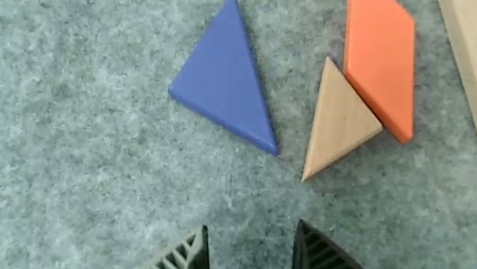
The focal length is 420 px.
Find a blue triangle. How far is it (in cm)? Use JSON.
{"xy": [224, 76], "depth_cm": 16.1}
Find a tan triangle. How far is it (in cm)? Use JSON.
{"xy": [338, 122], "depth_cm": 15.6}
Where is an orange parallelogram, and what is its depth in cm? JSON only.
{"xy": [381, 48], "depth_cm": 16.3}
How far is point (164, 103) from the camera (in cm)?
16.6
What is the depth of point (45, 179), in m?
0.161
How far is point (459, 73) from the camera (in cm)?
16.7
